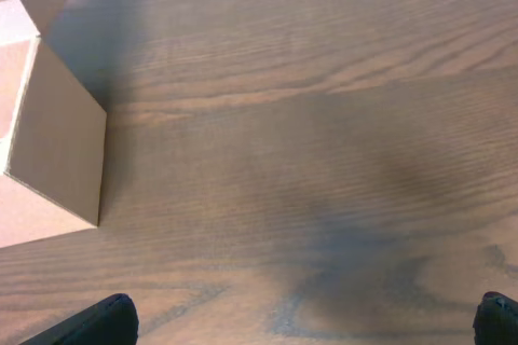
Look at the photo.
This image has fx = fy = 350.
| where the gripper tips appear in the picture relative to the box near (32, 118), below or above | below |
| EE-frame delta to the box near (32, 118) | left by 199 millimeters, up by 15 millimeters, forward by 182 millimeters |
